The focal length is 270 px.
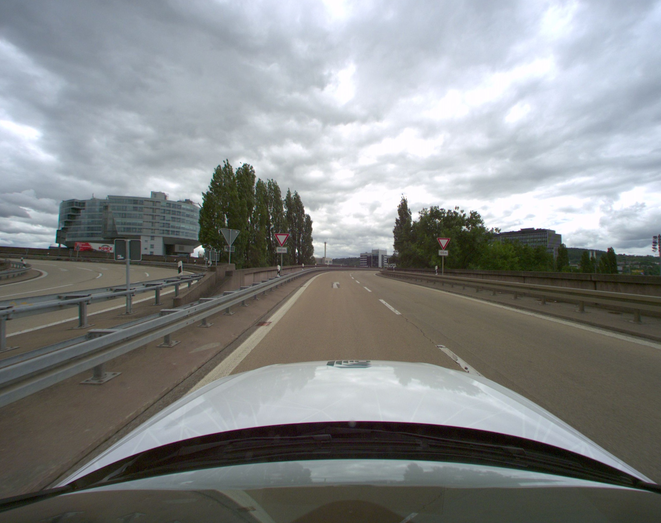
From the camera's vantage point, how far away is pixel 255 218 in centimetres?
4414

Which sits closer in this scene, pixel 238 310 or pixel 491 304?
pixel 238 310

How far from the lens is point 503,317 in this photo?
6.77 m

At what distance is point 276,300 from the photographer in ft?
32.9

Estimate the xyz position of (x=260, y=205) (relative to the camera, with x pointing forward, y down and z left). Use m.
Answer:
(45.29, -9.19, 11.61)

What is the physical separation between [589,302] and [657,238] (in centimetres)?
10605

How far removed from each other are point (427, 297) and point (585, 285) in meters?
4.96

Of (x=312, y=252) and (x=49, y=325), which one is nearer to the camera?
(x=49, y=325)

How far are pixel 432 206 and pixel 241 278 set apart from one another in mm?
23393

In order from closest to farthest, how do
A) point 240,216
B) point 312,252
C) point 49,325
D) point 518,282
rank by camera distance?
point 49,325 → point 518,282 → point 240,216 → point 312,252

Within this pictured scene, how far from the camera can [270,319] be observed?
23.4 ft

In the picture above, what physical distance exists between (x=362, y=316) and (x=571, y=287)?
23.5ft

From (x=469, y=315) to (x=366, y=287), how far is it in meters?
8.59

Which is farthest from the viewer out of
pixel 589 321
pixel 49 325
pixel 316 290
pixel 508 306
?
pixel 316 290

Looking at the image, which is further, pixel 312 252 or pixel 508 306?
pixel 312 252

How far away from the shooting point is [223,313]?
746 centimetres

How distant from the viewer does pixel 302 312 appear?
8159 mm

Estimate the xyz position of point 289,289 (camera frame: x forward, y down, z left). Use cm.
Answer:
(1372, 139, 207)

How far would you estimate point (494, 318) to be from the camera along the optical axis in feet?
22.1

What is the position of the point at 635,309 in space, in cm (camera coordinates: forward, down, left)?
(598, 113, -727)

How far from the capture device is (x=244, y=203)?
36.8 metres

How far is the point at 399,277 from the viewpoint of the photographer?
26913 millimetres

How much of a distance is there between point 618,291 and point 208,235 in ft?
115
